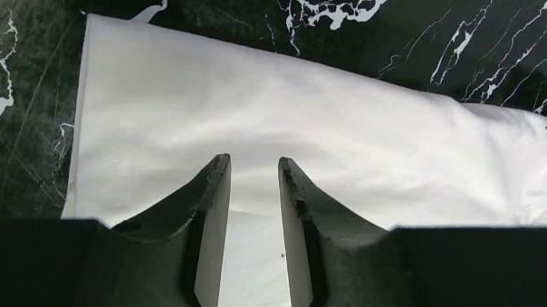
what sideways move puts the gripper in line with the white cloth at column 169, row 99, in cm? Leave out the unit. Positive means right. -4.0
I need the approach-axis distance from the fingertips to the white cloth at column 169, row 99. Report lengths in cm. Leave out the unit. 3.1
